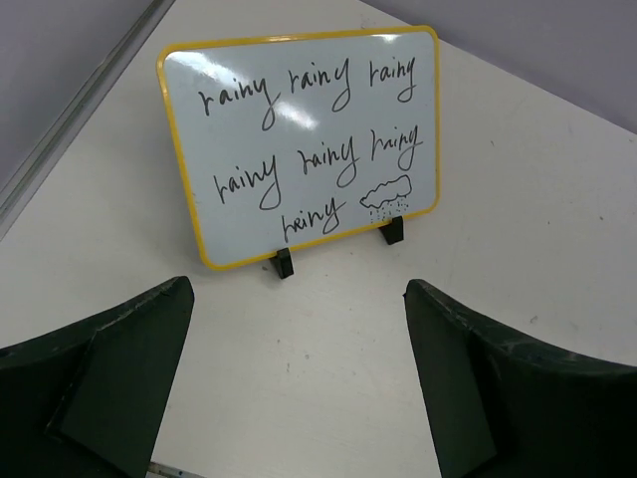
From the camera, how far is the whiteboard in inches? Answer in JSON. Answer: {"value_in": 15.5}
What's the whiteboard's width in inches? Answer in JSON. Answer: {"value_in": 8.2}
